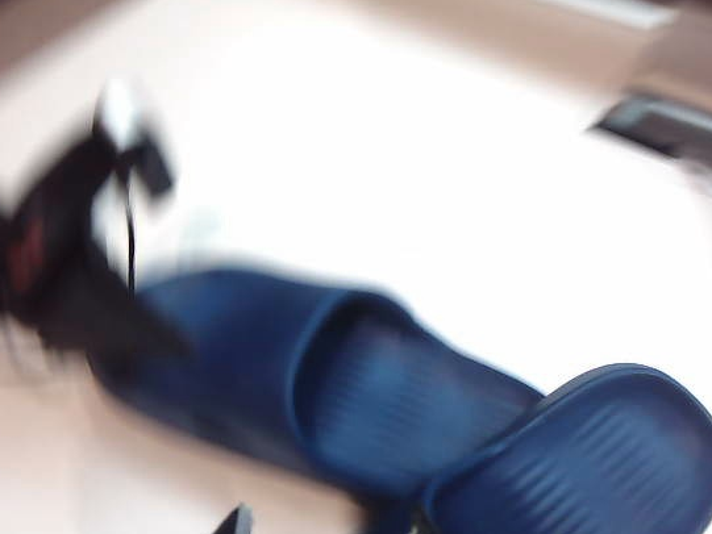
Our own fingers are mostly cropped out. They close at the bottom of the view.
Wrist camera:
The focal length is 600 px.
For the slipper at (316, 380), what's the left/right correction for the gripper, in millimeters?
Left 33mm.

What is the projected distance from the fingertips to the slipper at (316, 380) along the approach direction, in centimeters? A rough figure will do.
19cm.

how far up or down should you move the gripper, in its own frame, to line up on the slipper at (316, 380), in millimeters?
Down 133mm.

